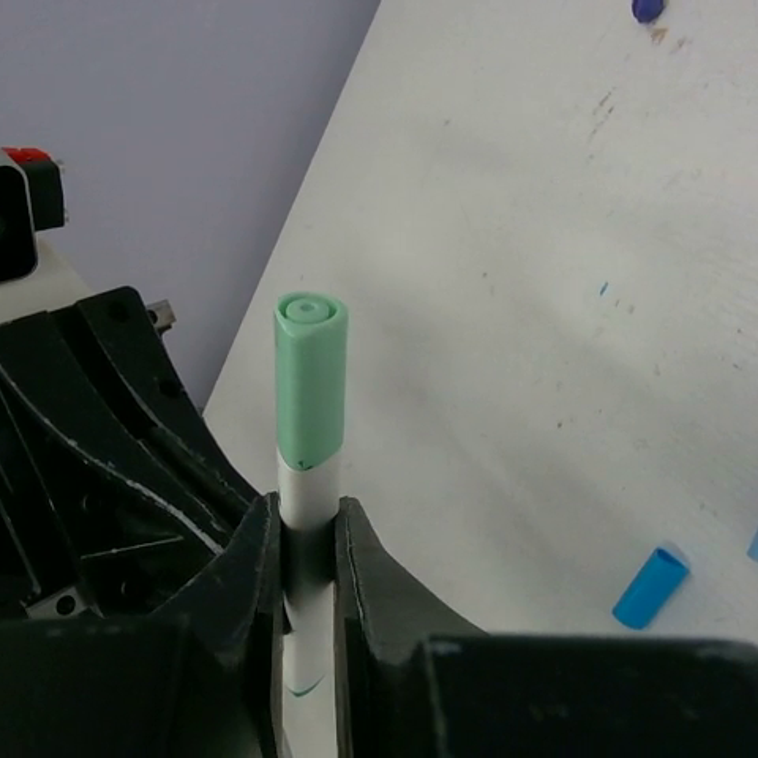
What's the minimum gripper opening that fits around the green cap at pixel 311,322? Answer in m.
Approx. 0.012 m.
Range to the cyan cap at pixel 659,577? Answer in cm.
Approx. 22.3 cm.
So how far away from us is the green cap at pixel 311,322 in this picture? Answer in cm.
Approx. 9.7 cm.
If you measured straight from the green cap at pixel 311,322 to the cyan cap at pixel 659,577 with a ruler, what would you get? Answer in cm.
Approx. 19.5 cm.
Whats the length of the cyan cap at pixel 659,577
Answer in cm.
Approx. 3.3 cm.
